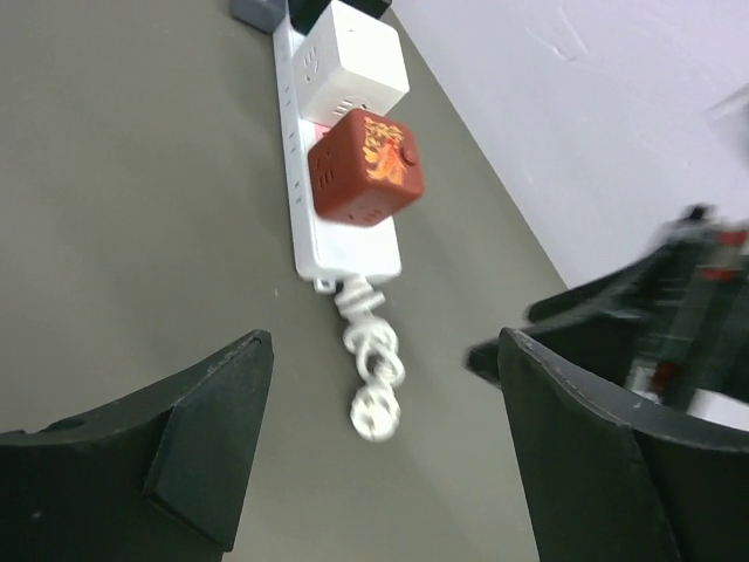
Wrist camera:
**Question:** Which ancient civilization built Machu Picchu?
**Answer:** Machu Picchu was built by the Inca.

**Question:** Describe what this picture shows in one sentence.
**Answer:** A robot gripper's dark fingers frame a white power strip on a plain grey surface, with several block-shaped plugs or adapters sitting on it, including a white one and a reddish-brown one.

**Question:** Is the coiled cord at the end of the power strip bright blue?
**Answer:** No, the cord is white.

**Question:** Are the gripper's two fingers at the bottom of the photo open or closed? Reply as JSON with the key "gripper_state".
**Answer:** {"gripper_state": "open"}

**Question:** Exceeds 10 cm in width: the red plug @ (364, 168)? (Y/N)
**Answer:** N

